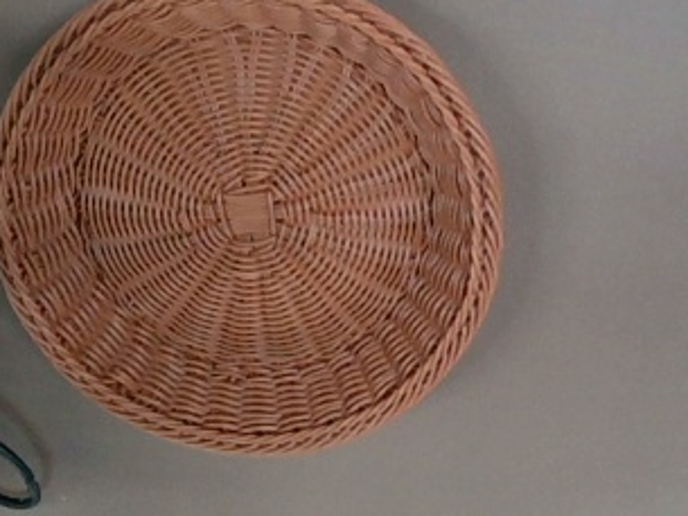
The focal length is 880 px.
Going straight from the basket at (249, 210) to the spot at (596, 208) covers 210 millimeters.
The basket at (249, 210) is at a depth of 527 millimeters.
The distance between the lens and the spot at (497, 91) is 509 millimeters.
Judging by eye, the spot at (596, 208) is 534 millimeters from the camera.
Between the spot at (109, 109) and the spot at (641, 478), the more distant from the lens is the spot at (641, 478).
A string stretched from the spot at (395, 397) to the spot at (565, 116) would measure 193 millimeters.
